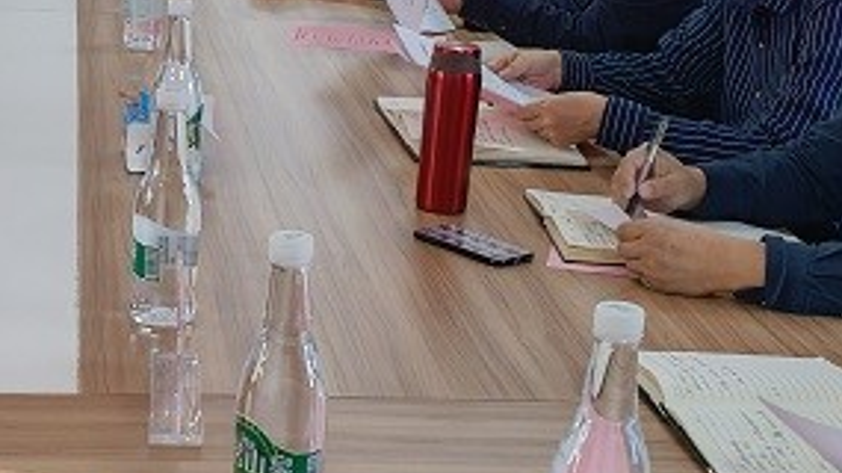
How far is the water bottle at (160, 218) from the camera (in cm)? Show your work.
Edges: (178, 110), (154, 335)
Physical size across the line of sight ≈ 22.1 cm
Size in pixels = √((178 − 154)² + (335 − 110)²) = 226 px
Focal length ≈ 1840 px
Distance = focal length × physical size / size in pixels = 1840 × 22.1 / 226 = 179.9 cm
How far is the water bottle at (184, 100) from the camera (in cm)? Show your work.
Edges: (189, 0), (198, 181)
Physical size across the line of sight ≈ 23.3 cm
Size in pixels = √((198 − 189)² + (181 − 0)²) = 181 px
Distance = focal length × physical size / size in pixels = 1840 × 23.3 / 181 = 236.9 cm
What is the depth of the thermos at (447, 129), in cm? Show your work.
Edges: (459, 40), (437, 219)
Physical size across the line of sight ≈ 22.5 cm
Size in pixels = √((459 − 437)² + (219 − 40)²) = 180 px
Distance = focal length × physical size / size in pixels = 1840 × 22.5 / 180 = 230.0 cm
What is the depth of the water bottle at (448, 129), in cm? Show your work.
Edges: (458, 40), (437, 219)
Physical size across the line of sight ≈ 22.5 cm
Size in pixels = √((458 − 437)² + (219 − 40)²) = 180 px
Distance = focal length × physical size / size in pixels = 1840 × 22.5 / 180 = 230.0 cm
